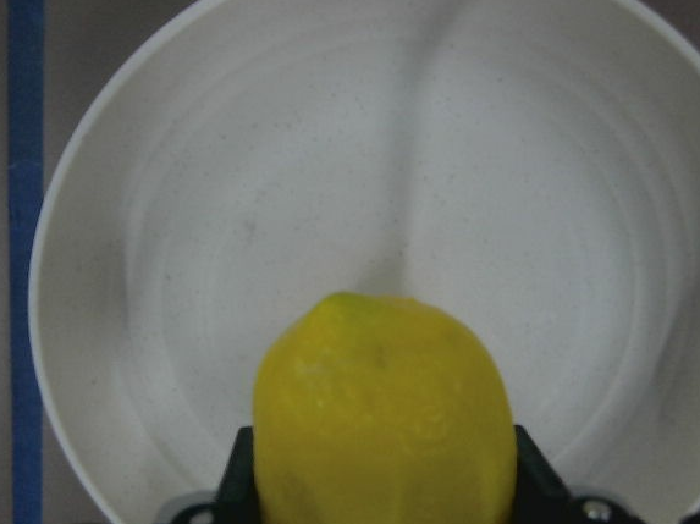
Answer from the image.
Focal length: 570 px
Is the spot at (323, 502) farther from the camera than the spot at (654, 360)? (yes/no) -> No.
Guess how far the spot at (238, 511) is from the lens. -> About 10.7cm.
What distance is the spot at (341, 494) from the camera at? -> About 10.7cm.
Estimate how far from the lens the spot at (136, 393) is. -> About 17.1cm.
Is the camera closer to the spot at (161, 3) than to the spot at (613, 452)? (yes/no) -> Yes.
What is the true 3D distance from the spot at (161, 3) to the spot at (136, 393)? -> About 11.3cm.
